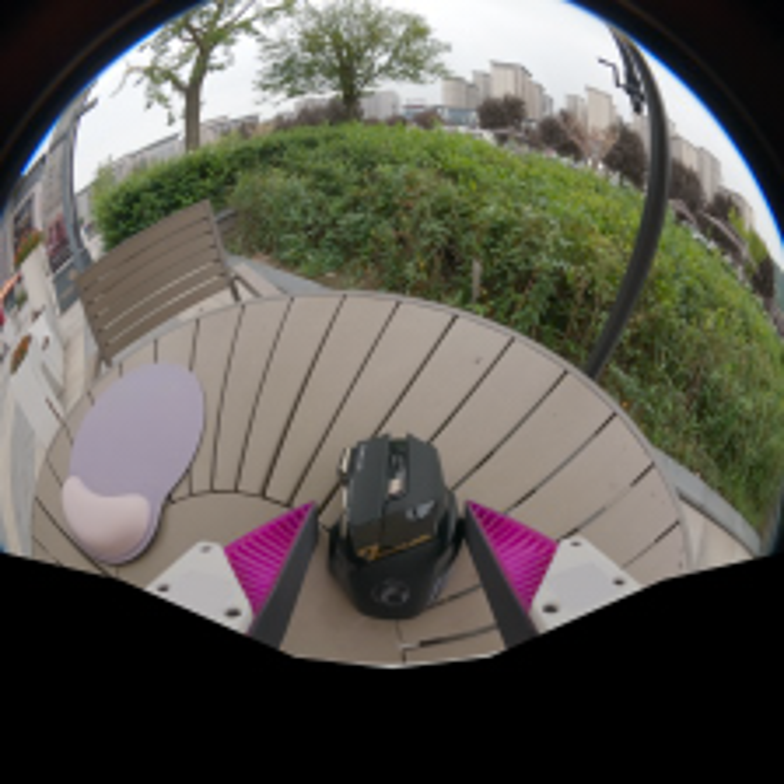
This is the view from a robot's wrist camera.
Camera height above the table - 8.3 in
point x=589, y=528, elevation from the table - 0.0 in
